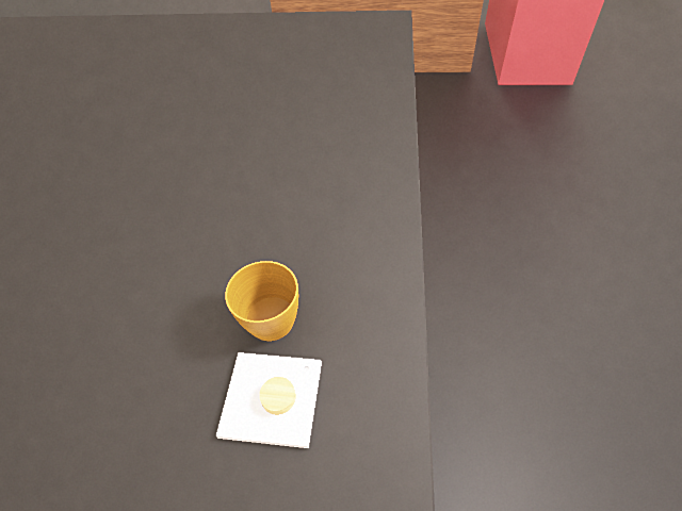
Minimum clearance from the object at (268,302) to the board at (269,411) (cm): 1.7
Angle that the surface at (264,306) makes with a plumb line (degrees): 89
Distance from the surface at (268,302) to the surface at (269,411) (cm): 12.9
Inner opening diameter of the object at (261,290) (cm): 7.2
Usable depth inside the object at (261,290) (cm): 5.6
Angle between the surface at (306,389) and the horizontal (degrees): 0
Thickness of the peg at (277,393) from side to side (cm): 3.5
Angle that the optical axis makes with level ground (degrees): 53
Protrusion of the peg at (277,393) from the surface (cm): 1.2
